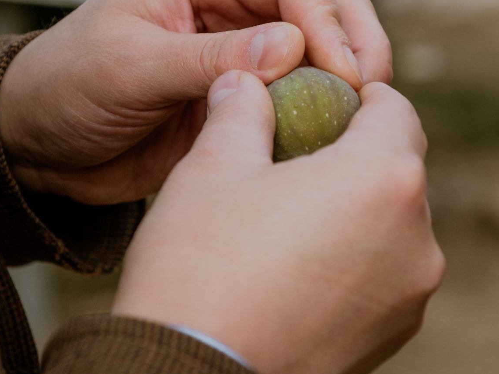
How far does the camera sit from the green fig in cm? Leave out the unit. 63.3
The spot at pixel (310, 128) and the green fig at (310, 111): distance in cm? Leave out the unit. 0.8
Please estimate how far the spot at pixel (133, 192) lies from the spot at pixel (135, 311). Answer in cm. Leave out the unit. 23.3
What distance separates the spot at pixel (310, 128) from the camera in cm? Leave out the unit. 63.1
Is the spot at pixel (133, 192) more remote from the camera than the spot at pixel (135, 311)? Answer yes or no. Yes
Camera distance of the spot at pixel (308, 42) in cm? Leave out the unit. 65.8
